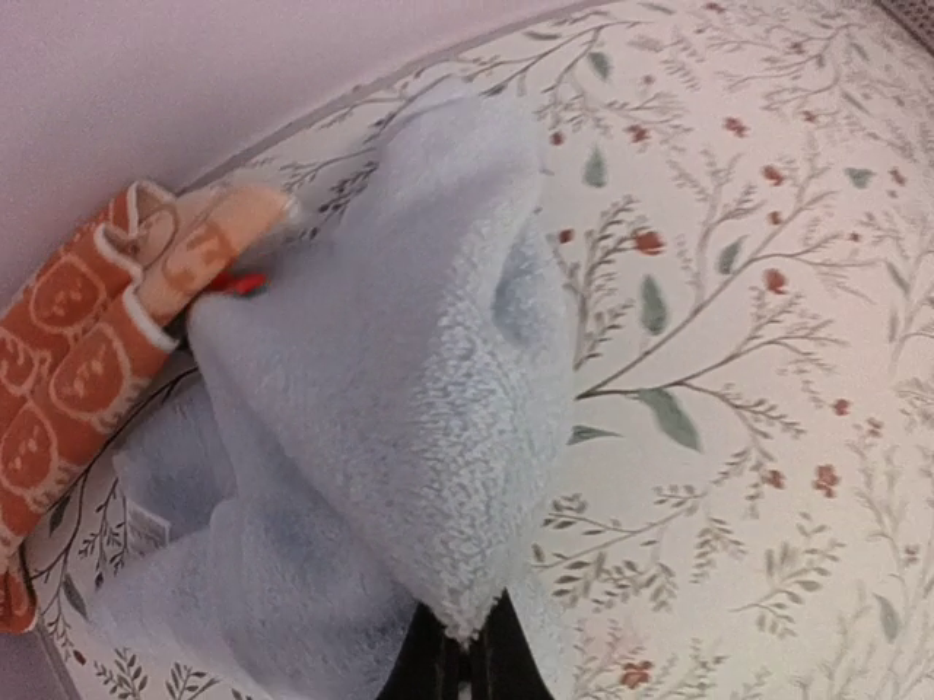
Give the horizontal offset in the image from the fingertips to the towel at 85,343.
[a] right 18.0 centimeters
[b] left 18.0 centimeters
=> b
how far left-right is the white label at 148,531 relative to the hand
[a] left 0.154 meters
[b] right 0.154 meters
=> a
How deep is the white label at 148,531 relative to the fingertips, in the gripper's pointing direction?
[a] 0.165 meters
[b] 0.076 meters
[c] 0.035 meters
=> b
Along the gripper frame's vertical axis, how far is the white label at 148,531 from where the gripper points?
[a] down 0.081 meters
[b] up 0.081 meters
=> a
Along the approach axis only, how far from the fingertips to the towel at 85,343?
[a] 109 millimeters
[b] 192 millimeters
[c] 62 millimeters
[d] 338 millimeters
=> a
